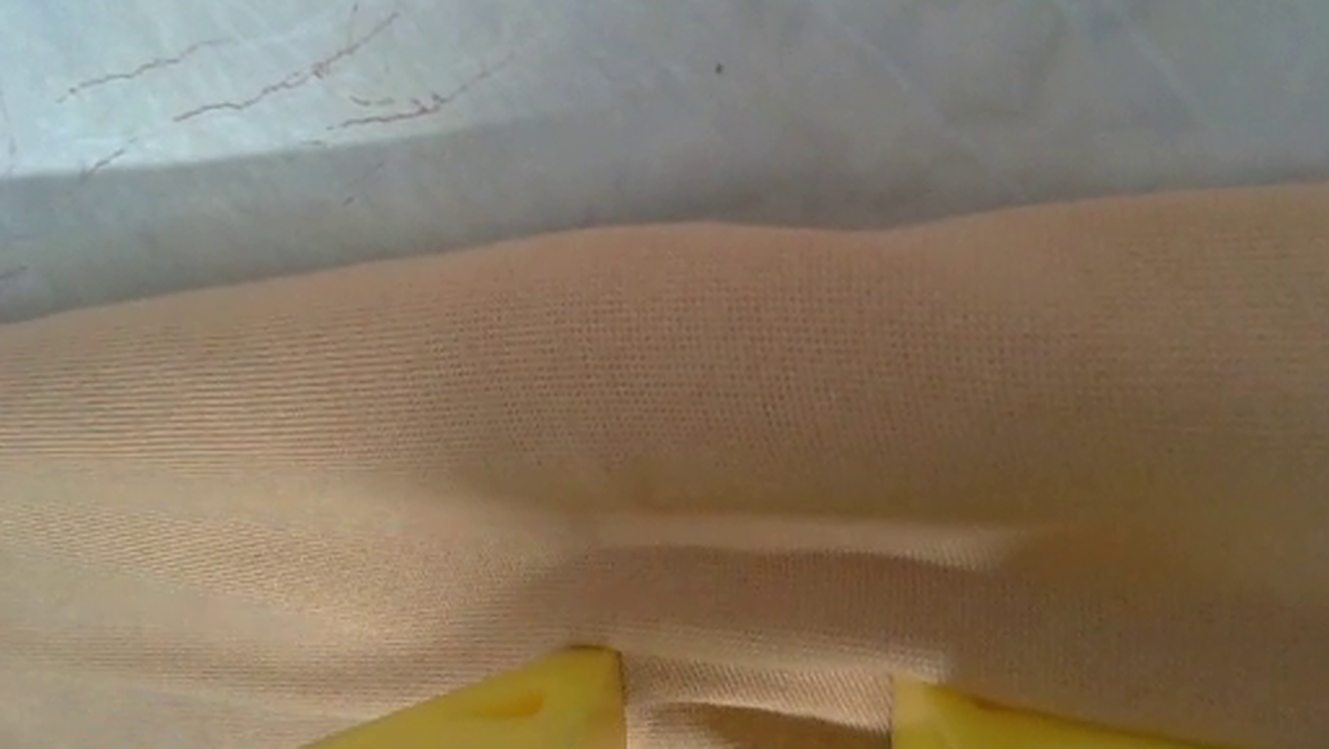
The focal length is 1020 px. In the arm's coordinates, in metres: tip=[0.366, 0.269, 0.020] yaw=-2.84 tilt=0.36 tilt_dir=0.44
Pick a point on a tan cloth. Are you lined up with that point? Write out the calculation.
Tan cloth: at (1213, 467)
Spot straight below the gripper: (755, 701)
Error right in the image ~ 0.032 m
Error up in the image ~ 0.036 m
Image right, in the arm's axes = (cos(yaw), sin(yaw)) = (cos(-2.84), sin(-2.84)) = (-0.955, -0.297)
Image up, in the arm's axes = (-sin(yaw), cos(yaw)) = (0.297, -0.955)
Move = error right * image right + error up * image up = 0.032 * (-0.955, -0.297) + 0.036 * (0.297, -0.955) = (-0.020, -0.044) m
Target = tip + move = (0.366, 0.269) + (-0.020, -0.044) = (0.346, 0.225) m
Distance to move = sqrt((-0.020)**2 + (-0.044)**2) = 0.048 m
Lined up (within 0.02 m)? 0.048 >= 0.02, so no
